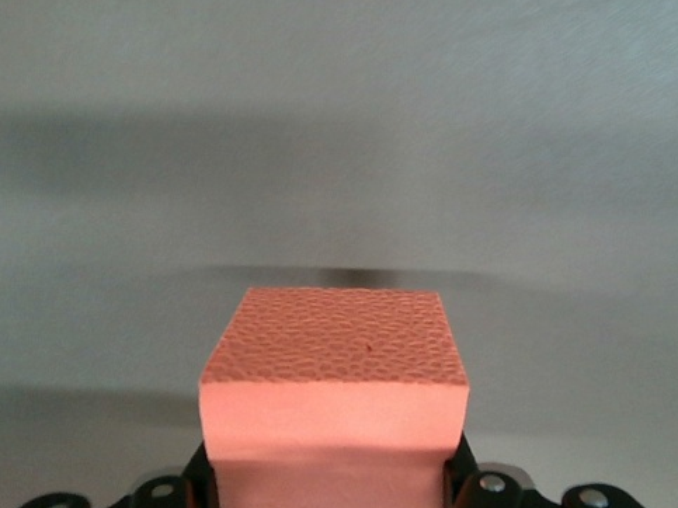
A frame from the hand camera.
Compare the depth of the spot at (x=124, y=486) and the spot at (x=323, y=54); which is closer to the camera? The spot at (x=323, y=54)
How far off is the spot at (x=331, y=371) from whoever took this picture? 12.5cm
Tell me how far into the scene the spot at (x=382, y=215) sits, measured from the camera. 20.5cm
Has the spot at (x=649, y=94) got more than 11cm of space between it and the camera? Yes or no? Yes
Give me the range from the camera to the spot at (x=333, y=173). 20.1cm
